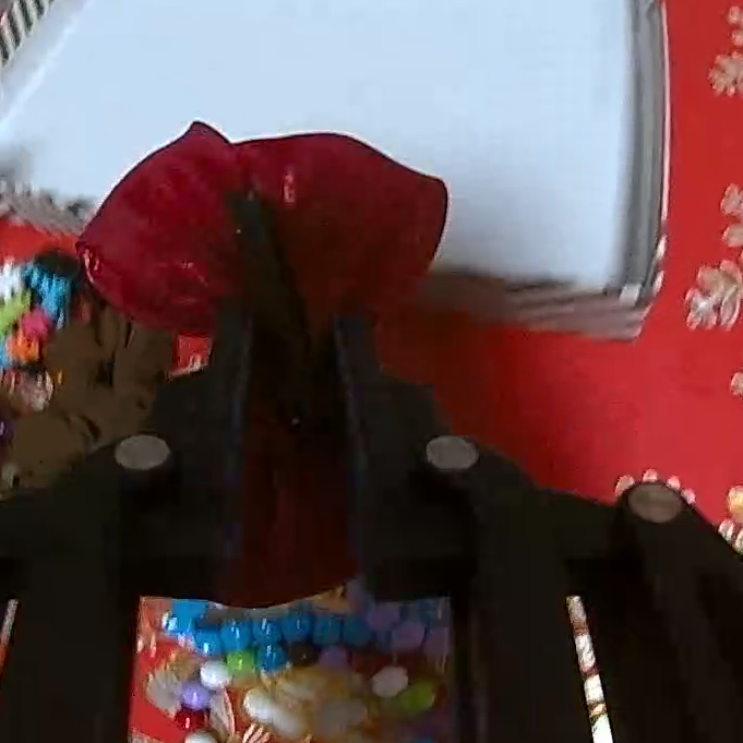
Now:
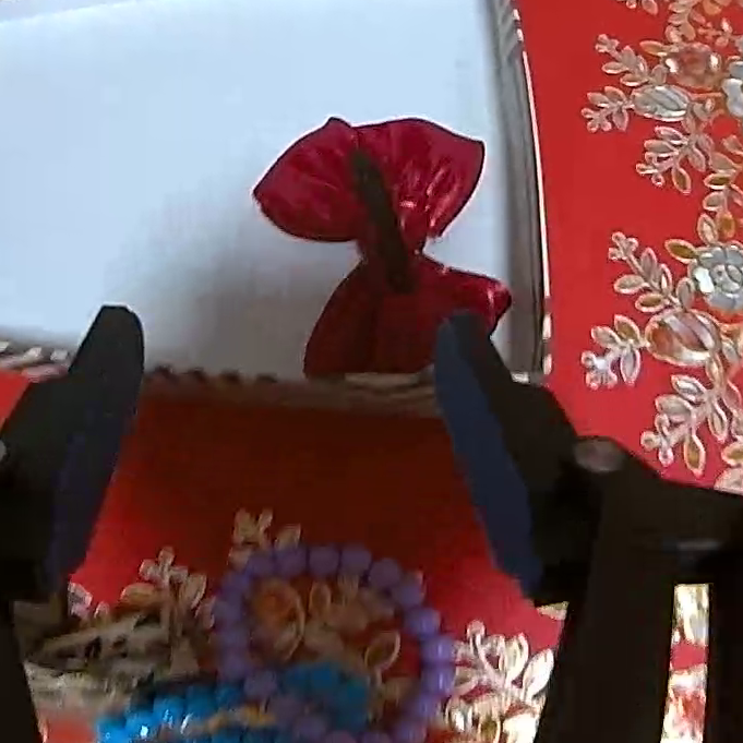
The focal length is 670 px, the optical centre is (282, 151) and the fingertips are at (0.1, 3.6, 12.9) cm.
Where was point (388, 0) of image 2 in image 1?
out of view
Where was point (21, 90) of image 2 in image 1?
out of view
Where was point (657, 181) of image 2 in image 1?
out of view
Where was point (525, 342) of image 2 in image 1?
[637, 270]
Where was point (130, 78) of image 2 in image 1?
out of view
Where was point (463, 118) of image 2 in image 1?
[599, 64]
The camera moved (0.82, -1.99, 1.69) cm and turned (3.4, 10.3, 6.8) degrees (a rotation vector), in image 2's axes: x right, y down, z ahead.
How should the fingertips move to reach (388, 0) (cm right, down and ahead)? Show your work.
Match in image 1: out of view, so can't triangulate
Depth by eye ~ 31.5 cm
Right of the camera ~ 5.1 cm
Down from the camera ~ -7.3 cm
From the fingertips = (right, down, depth) - fingertips = (5.1, -7.3, 31.5) - (0.1, 3.6, 12.9) = (5.0, -10.9, 18.6) cm
If I closed now, would that point be between the fingertips? no
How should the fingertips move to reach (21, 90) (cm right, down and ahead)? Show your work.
Match in image 1: out of view, so can't triangulate
Depth by eye ~ 34.1 cm
Right of the camera ~ -14.1 cm
Down from the camera ~ -3.3 cm
From the fingertips = (right, down, depth) - fingertips = (-14.1, -3.3, 34.1) - (0.1, 3.6, 12.9) = (-14.2, -6.9, 21.2) cm
If I closed now, would that point be between the fingertips? no
